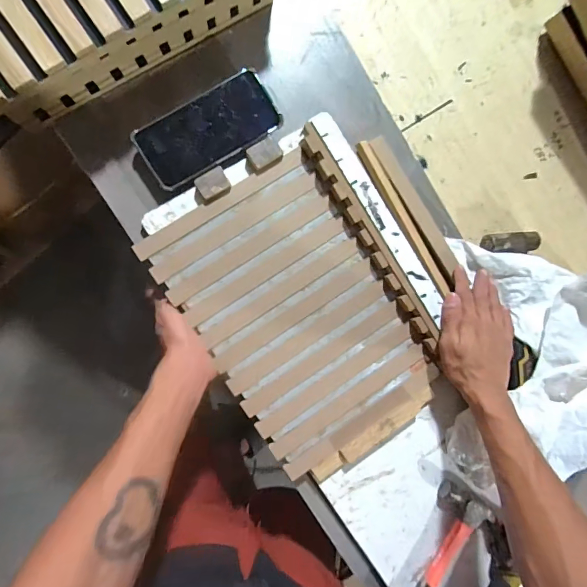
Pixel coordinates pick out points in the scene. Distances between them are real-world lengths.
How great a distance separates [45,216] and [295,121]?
94.7 centimetres

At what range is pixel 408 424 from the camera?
1.631ft

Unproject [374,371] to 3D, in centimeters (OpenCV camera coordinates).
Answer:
(10.3, 9.8, 48.9)

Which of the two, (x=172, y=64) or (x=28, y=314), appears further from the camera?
(x=28, y=314)

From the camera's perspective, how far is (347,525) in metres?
0.498

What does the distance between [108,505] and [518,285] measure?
20.74 inches

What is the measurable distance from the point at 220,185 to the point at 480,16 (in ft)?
1.481

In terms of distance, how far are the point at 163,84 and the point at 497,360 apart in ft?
1.738

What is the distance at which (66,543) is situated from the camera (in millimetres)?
299

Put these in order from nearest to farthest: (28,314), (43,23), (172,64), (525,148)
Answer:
(43,23)
(172,64)
(525,148)
(28,314)

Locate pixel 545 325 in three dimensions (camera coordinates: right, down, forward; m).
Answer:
(0.336, 0.043, 0.509)

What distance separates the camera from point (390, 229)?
46.6cm

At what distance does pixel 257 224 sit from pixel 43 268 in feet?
3.180

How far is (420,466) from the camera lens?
50.7cm

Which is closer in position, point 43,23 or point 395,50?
point 43,23

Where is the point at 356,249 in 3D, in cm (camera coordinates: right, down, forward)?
(7.9, -5.5, 48.4)

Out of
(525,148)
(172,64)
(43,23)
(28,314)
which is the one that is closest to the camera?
(43,23)

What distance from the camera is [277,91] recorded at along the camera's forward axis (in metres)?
0.493

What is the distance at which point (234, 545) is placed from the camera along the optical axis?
0.493 metres

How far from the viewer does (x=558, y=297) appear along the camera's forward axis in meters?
0.505

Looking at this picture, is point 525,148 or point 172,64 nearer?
point 172,64

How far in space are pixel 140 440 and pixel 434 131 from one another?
0.518 meters

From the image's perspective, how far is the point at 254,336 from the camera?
0.474 meters
